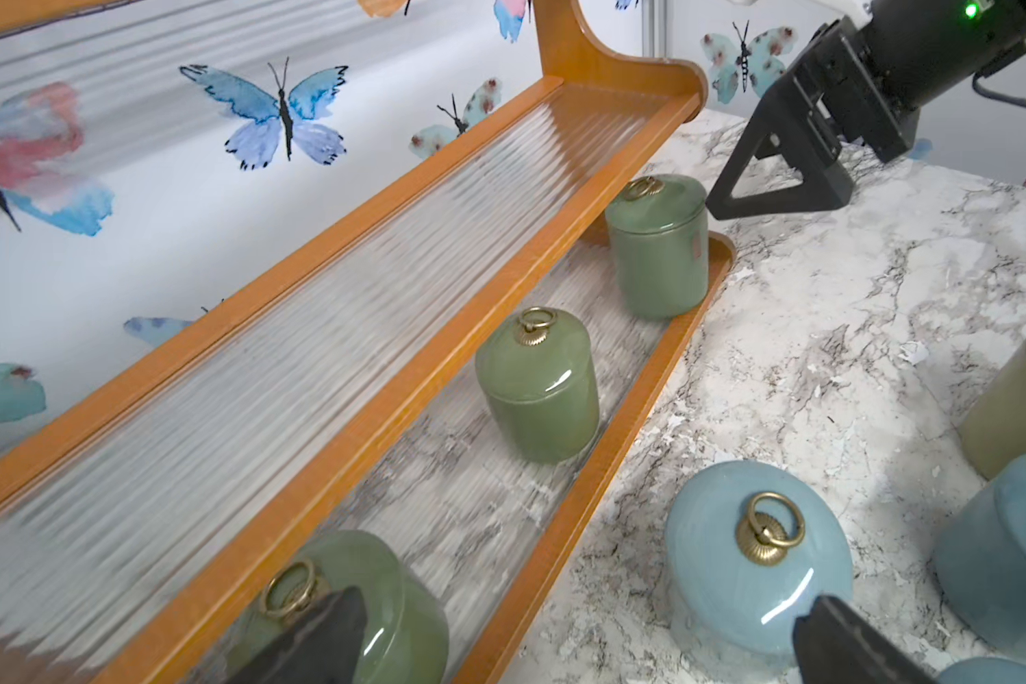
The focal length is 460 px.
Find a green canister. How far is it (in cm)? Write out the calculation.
Position in the image: (657, 218)
Endpoints: (612, 250), (707, 244)
Size in pixels = sqrt((707 - 612)^2 + (250 - 244)^2) = 95 px
True size: about 7.4 cm
Depth = focal length * true size / size in pixels = 460 * 7.4 / 95 = 35.8 cm
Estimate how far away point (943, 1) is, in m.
0.20
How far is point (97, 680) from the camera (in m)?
0.13
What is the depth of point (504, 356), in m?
0.27
